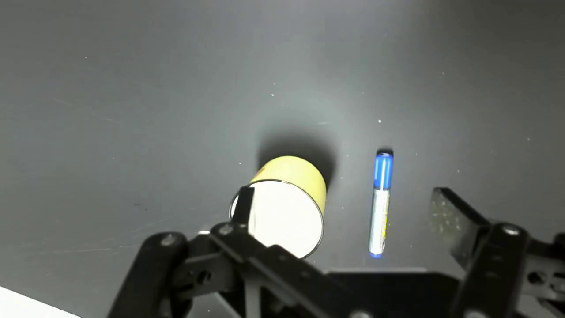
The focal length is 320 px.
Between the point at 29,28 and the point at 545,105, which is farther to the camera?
the point at 29,28

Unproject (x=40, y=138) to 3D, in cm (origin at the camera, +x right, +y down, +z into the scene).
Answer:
(-34.0, -3.1, 45.3)

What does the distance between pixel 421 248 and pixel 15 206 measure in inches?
23.77

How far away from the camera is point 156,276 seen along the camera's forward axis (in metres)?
0.091

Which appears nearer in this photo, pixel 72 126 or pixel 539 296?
pixel 539 296

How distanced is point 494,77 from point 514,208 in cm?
14.5

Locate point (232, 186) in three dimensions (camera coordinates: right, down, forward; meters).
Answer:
(-0.066, 0.033, 0.415)

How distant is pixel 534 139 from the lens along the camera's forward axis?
32.2cm

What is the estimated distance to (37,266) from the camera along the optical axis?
55.3cm

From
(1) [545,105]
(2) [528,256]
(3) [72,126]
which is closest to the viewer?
(2) [528,256]

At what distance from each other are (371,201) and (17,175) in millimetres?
516

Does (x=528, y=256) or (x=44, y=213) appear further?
(x=44, y=213)

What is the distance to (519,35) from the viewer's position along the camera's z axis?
0.295 m

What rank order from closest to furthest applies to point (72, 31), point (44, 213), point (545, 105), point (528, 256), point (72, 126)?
1. point (528, 256)
2. point (545, 105)
3. point (72, 31)
4. point (72, 126)
5. point (44, 213)

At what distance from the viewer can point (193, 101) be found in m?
0.385

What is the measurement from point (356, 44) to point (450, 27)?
8.6 centimetres

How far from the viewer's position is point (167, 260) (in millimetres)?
98

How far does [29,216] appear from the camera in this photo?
1.687 ft

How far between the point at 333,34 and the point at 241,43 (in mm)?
98

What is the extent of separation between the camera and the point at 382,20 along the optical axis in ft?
1.029

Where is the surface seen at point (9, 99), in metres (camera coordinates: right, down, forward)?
(-0.373, -0.083, 0.441)

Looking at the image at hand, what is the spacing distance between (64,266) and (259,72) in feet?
1.543

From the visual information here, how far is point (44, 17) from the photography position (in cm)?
38.7
